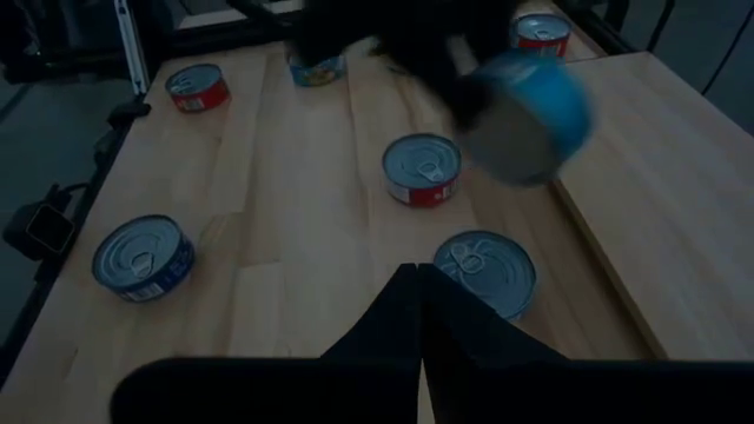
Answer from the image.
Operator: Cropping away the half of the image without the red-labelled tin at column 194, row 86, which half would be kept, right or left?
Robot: Left.
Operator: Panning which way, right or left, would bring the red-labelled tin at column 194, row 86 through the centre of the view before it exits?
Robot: Left.
